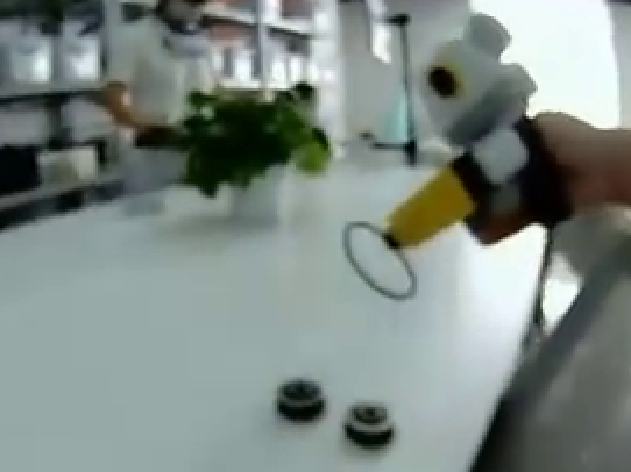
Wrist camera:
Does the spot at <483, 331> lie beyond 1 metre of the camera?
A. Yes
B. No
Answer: B.
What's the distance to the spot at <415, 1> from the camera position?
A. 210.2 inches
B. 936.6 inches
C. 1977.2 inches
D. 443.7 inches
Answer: A.
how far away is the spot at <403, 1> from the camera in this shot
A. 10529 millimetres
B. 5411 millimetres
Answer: B.
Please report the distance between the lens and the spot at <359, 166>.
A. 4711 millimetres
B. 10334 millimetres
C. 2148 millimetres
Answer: C.
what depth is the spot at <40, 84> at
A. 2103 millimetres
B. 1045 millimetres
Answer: A.
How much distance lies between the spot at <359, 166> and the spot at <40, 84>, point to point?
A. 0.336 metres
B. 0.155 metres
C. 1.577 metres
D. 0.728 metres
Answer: C.
